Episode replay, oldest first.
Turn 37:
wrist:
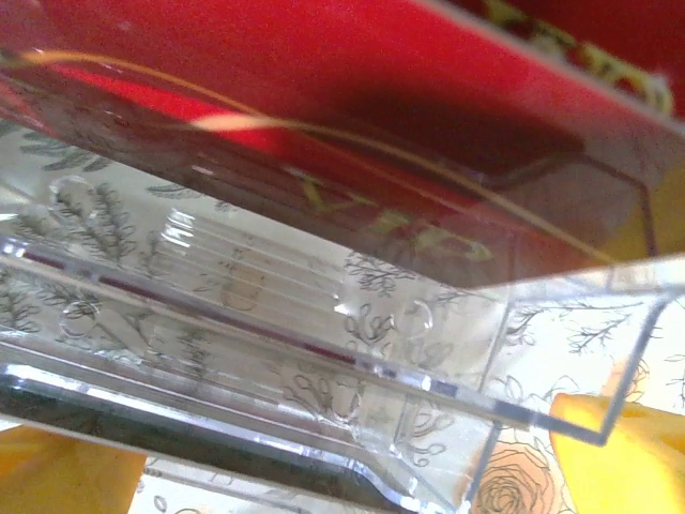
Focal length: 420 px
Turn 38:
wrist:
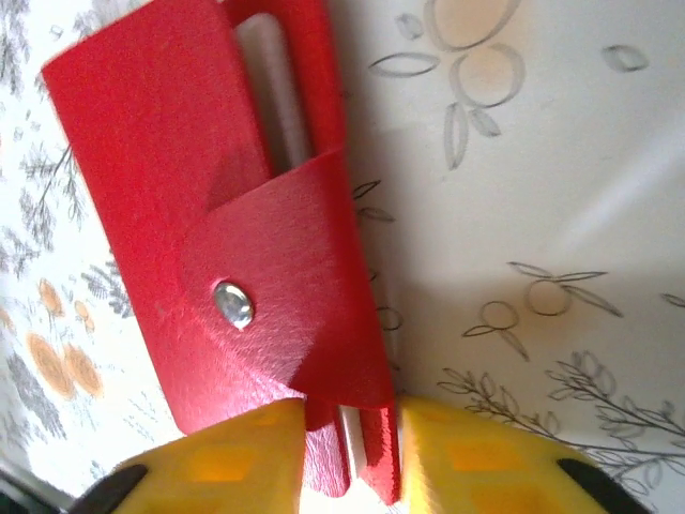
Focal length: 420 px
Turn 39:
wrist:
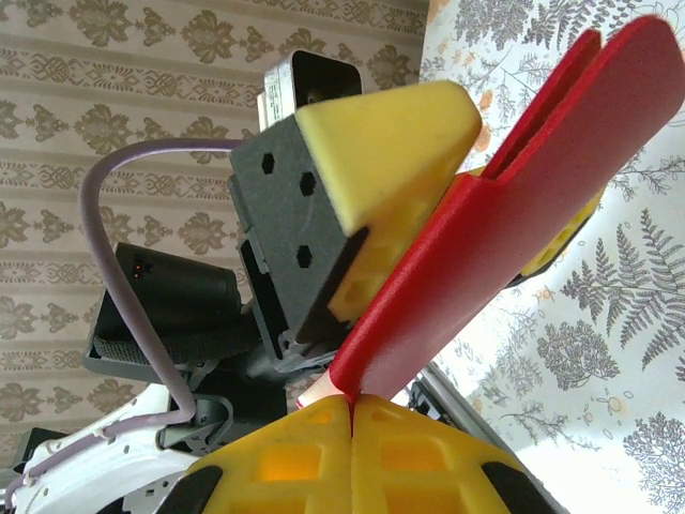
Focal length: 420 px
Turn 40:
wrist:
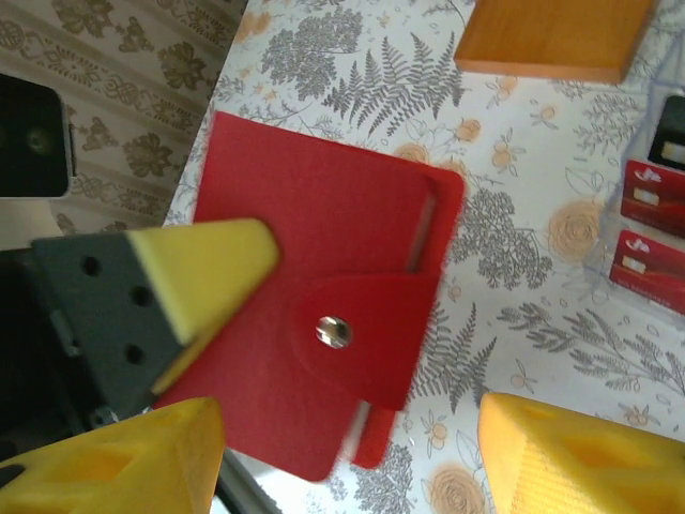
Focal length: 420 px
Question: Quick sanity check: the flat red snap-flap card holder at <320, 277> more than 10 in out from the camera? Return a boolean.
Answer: false

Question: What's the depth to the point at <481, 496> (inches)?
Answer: 10.6 in

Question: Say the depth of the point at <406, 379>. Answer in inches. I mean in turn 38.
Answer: 3.6 in

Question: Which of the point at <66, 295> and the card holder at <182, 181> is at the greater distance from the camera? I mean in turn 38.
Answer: the point at <66, 295>

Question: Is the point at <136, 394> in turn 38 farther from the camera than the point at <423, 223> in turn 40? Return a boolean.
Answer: true

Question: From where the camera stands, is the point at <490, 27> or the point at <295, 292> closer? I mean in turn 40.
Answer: the point at <295, 292>

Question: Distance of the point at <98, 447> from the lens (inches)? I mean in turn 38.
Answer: 8.8 in

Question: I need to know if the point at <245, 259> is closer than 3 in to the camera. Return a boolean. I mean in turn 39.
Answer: false

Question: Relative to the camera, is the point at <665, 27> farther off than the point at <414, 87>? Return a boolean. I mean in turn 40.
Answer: false

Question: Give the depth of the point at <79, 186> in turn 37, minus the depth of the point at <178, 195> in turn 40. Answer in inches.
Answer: -18.6 in

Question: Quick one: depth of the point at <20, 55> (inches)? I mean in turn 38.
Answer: 4.9 in

